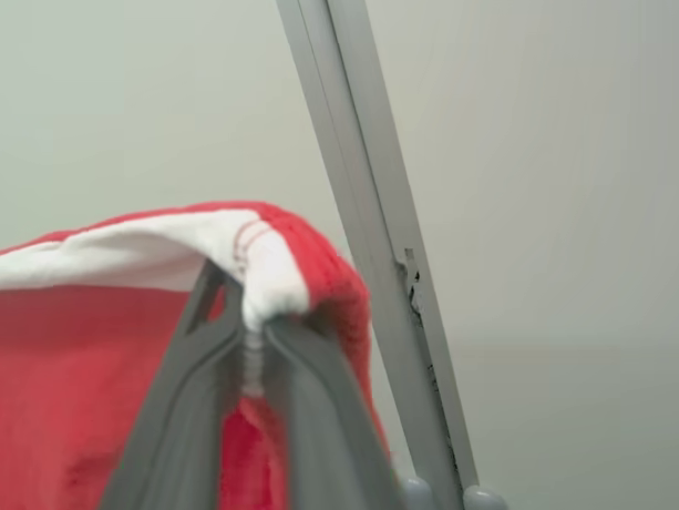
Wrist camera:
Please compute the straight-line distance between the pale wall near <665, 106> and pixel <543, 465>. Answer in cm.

They're about 33.6cm apart.

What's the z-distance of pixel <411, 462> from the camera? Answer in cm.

61.7cm.

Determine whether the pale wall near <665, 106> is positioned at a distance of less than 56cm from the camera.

yes

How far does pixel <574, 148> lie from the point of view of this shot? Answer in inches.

Roughly 16.1in from the viewpoint.

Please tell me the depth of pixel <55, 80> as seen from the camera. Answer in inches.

The camera is 22.8in from pixel <55, 80>.

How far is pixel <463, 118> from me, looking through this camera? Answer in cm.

Close to 42.8cm.

